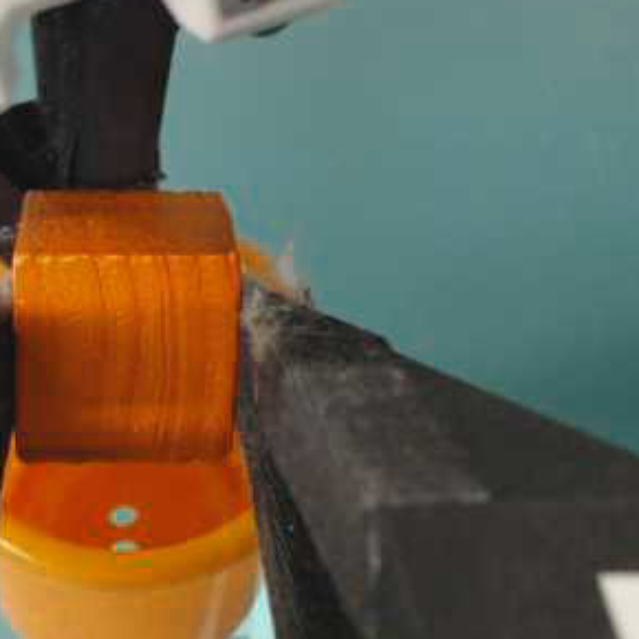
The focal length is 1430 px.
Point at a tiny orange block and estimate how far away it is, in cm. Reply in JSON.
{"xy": [124, 276], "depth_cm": 14.1}
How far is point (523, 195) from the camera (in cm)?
34.3
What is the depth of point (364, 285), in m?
0.338
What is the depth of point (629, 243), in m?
0.331
